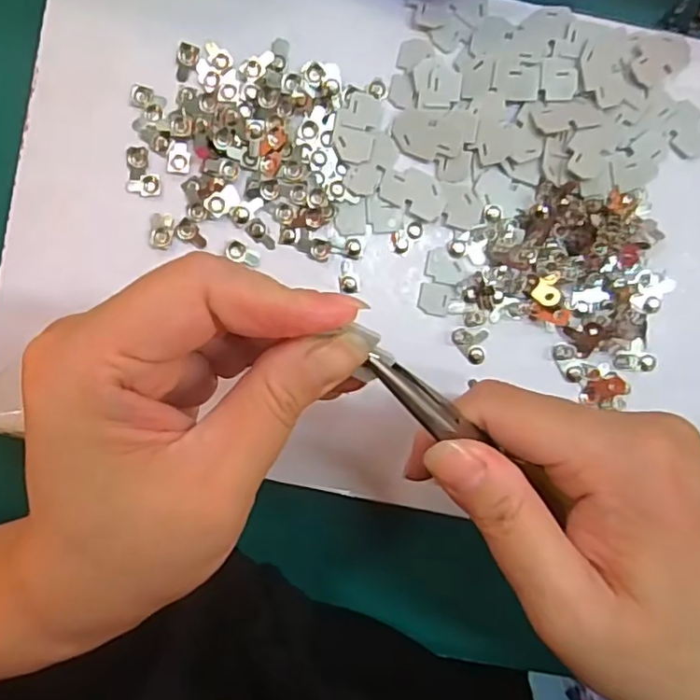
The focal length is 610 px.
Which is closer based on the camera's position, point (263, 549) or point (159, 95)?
point (159, 95)

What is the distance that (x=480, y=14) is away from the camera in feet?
0.809

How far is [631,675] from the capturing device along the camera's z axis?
170mm

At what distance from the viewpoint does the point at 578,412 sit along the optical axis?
0.185m

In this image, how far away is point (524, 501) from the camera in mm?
177

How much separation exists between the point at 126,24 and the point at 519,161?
0.162 m

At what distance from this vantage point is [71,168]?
0.750 feet

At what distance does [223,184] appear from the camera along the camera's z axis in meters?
0.236

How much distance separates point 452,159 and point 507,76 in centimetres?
3.7

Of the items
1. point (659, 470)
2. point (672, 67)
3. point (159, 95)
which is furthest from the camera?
point (672, 67)

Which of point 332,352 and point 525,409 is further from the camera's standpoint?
point 525,409

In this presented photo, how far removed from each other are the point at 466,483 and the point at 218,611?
4.23 inches

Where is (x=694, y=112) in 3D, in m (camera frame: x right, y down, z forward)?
(0.133, -0.093, 0.259)

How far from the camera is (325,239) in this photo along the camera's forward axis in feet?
0.805

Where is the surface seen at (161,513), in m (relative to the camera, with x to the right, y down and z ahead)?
(-0.046, 0.040, 0.143)

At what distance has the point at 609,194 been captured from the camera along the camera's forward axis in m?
0.255

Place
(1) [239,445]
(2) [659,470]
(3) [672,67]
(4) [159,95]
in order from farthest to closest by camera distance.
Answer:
(3) [672,67] > (4) [159,95] > (2) [659,470] > (1) [239,445]

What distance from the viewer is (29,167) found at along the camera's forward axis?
226mm

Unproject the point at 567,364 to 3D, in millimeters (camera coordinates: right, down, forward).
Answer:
(86, 6, 261)

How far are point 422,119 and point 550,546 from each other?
16.0 centimetres

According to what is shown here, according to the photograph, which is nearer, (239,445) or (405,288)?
(239,445)

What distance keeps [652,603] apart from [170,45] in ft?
0.805

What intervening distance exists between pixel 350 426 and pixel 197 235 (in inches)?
3.89
